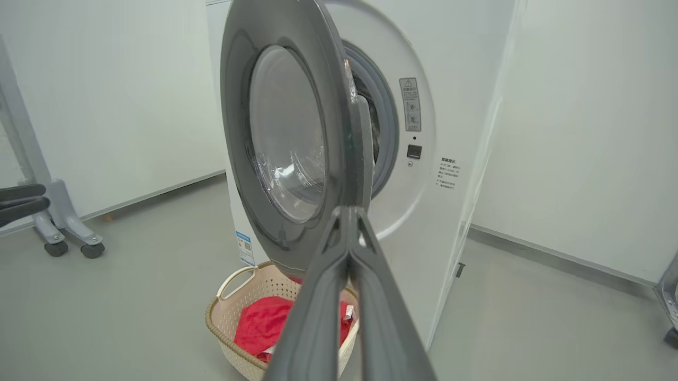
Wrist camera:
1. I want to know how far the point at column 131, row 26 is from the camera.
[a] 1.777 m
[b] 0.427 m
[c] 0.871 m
c
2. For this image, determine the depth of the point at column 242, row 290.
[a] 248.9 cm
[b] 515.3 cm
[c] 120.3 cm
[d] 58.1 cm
d
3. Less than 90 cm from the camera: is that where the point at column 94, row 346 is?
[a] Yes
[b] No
a
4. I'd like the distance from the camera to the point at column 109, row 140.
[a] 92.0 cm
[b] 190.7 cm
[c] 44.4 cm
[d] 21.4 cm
a
